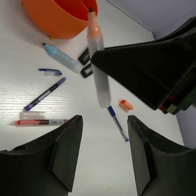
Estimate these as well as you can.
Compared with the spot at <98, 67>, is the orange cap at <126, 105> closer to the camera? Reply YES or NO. NO
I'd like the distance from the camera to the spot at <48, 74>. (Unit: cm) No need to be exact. 35 cm
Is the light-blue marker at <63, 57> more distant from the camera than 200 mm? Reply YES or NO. YES
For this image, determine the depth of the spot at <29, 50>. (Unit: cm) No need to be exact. 33 cm
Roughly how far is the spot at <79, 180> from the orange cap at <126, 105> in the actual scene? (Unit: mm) 243 mm
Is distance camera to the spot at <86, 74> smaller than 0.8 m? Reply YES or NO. YES
